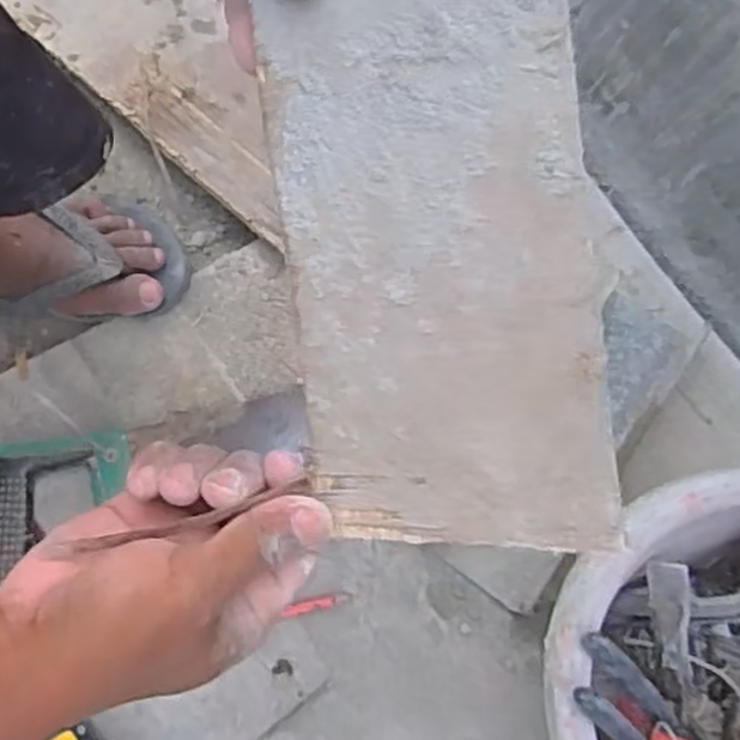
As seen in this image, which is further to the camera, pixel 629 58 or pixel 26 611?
pixel 629 58

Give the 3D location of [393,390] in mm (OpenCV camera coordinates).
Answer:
(6, 6, 304)

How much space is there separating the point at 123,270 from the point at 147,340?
0.058 metres

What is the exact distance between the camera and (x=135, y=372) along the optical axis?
62.0 cm

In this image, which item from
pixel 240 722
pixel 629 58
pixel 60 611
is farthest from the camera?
pixel 629 58

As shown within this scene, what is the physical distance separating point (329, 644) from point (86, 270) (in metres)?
0.308

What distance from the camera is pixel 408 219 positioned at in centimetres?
28.7

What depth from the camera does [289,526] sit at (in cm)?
31.1

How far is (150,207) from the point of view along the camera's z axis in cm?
65.9

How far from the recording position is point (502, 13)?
10.49 inches

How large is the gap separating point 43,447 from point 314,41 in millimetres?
401

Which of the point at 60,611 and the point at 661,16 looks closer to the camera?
the point at 60,611

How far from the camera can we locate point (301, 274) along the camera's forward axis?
0.299 m

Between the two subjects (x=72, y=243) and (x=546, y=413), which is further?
(x=72, y=243)

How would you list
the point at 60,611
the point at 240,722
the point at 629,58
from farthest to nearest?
1. the point at 629,58
2. the point at 240,722
3. the point at 60,611

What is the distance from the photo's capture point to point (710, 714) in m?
0.603

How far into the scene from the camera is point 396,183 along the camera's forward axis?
0.285m

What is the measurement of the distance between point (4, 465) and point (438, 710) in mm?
329

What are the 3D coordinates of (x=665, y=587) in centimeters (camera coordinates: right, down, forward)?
(16.1, 12.1, 55.5)

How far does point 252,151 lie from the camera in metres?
0.644

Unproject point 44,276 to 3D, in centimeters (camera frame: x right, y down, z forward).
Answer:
(-23.2, -6.7, 57.3)

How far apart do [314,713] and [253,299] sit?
0.286m
